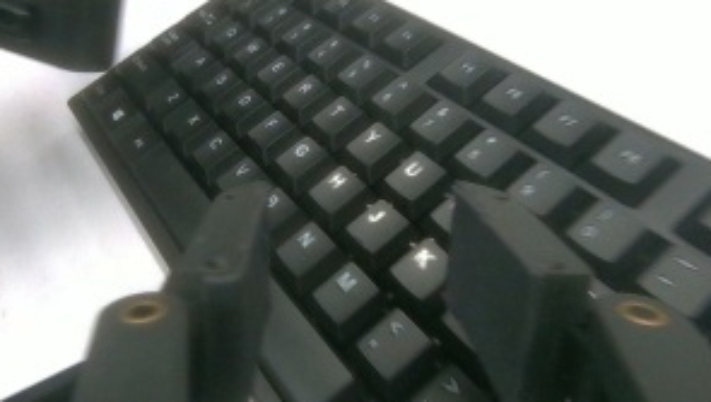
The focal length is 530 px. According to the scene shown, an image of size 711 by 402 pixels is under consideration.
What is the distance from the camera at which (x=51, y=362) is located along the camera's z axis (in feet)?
0.55

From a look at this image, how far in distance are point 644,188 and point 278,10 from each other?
6.11 inches

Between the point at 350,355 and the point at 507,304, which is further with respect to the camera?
the point at 350,355

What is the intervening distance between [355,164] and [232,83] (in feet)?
0.22

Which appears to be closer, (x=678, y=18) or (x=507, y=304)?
(x=507, y=304)

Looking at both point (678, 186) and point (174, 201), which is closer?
point (678, 186)

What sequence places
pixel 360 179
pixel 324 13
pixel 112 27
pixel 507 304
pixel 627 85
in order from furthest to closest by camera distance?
pixel 324 13 → pixel 627 85 → pixel 360 179 → pixel 112 27 → pixel 507 304

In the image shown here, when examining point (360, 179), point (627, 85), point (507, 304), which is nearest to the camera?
point (507, 304)

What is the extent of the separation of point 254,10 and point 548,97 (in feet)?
0.43

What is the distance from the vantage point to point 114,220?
0.654 feet

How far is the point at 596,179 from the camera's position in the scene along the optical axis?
14.5 centimetres

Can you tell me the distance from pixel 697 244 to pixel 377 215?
0.08m

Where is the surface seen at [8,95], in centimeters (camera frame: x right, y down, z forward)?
(-18.8, -5.7, 26.7)

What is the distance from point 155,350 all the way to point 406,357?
0.263 ft

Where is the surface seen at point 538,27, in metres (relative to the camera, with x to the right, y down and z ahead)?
(0.072, -0.069, 0.213)

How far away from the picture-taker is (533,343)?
0.244ft

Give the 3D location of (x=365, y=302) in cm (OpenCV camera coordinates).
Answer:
(0.2, 2.6, 13.6)

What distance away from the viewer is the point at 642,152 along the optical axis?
0.14 meters

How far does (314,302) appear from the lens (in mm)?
141

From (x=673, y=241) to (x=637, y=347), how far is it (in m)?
0.08

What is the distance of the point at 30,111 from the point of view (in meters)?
0.25

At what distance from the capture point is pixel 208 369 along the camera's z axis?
67 millimetres

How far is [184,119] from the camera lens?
0.641 feet
